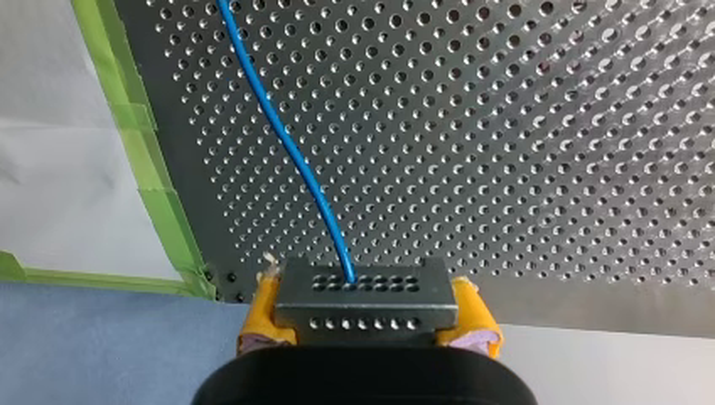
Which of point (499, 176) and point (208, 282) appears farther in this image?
point (208, 282)

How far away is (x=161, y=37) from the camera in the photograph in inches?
16.18

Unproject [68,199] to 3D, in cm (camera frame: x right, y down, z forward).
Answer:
(-31.9, -1.8, 55.9)

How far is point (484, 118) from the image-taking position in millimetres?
387

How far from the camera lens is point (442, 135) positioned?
1.326 ft

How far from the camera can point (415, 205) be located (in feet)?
1.47

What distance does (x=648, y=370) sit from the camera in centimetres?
59.1

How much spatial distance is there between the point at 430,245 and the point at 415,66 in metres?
0.17

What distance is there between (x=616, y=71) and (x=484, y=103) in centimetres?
8.8

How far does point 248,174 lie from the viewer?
0.47 m

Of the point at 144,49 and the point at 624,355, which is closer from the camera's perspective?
the point at 144,49

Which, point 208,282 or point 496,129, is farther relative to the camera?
point 208,282

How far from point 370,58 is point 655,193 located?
24.0 centimetres

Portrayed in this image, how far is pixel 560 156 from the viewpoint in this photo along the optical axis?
39.0cm

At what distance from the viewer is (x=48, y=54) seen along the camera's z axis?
453mm

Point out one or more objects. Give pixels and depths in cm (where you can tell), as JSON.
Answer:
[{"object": "desk", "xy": [506, 127], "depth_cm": 38.6}, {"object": "grey connector", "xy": [366, 287]}, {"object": "blue cable", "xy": [290, 152]}]

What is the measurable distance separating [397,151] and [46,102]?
343mm

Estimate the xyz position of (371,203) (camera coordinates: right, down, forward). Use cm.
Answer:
(1.1, -1.2, 45.8)
